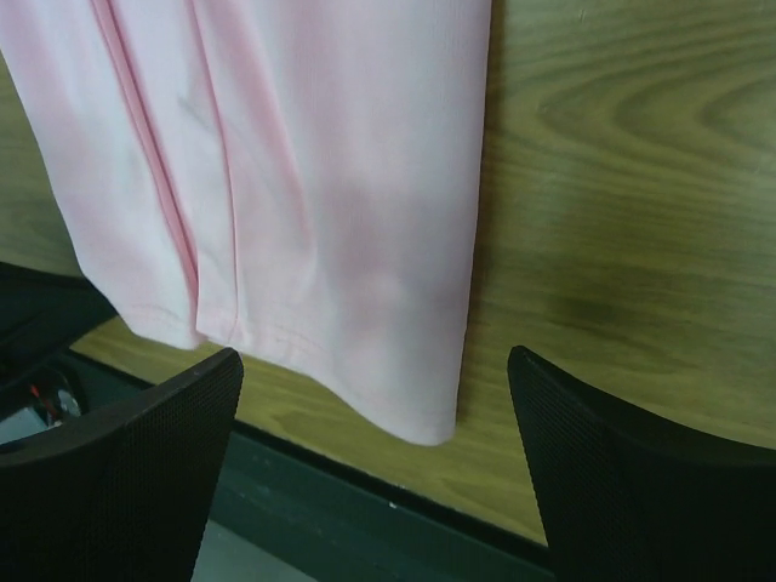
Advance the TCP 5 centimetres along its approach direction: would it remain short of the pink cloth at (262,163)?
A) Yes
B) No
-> A
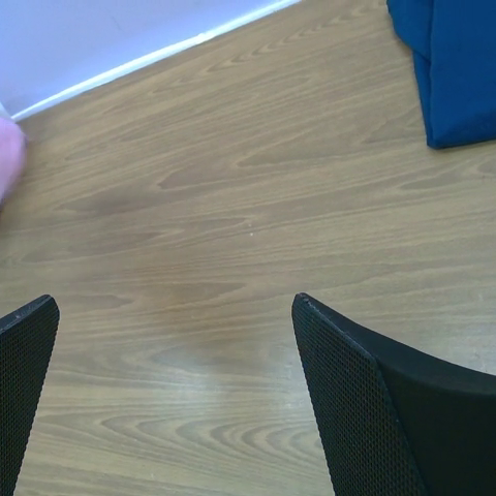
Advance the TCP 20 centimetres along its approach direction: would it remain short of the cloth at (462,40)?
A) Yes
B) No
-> A
